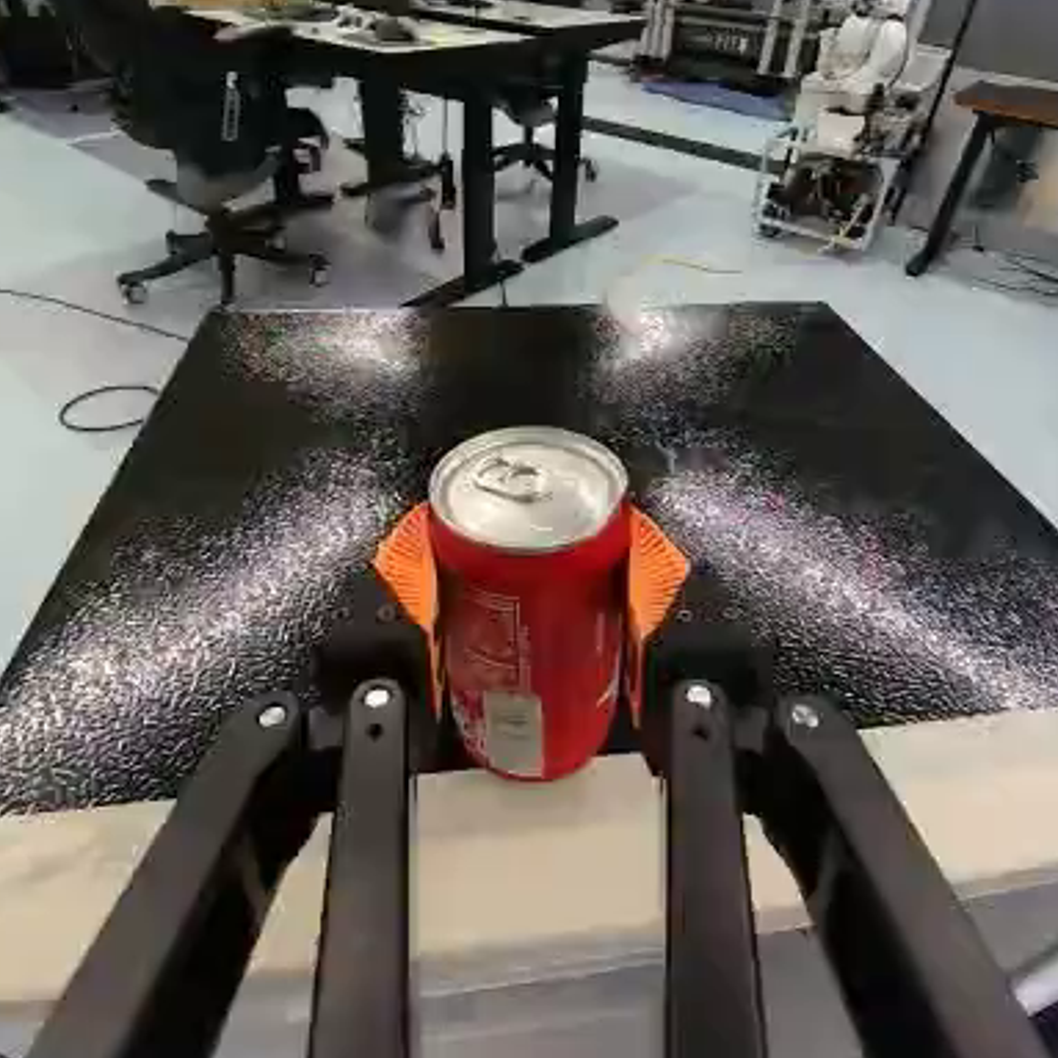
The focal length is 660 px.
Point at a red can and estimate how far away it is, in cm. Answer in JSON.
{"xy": [534, 614], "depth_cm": 17.0}
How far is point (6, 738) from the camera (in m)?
0.228
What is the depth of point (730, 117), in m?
4.570
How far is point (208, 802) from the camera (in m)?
0.107
